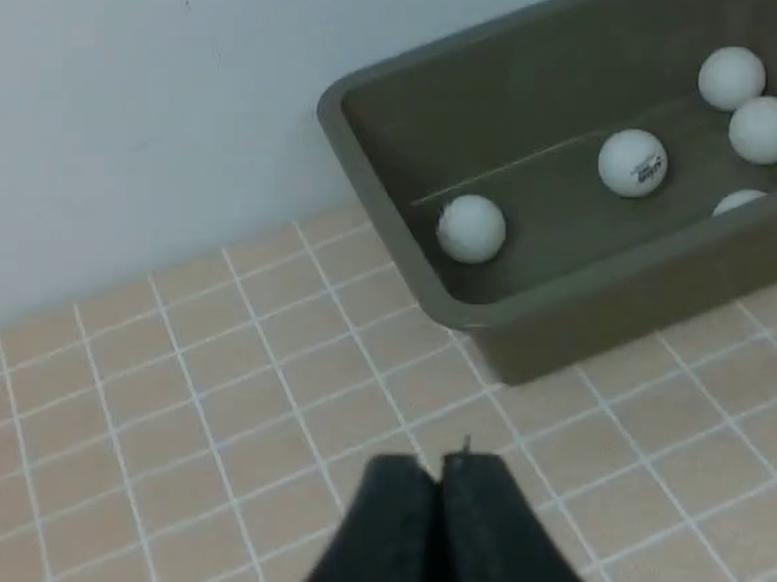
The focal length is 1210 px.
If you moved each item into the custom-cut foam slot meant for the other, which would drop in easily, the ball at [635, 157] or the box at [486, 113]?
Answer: the ball
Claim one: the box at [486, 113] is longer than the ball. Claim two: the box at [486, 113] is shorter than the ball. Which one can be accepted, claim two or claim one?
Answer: claim one
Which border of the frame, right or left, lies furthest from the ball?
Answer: left
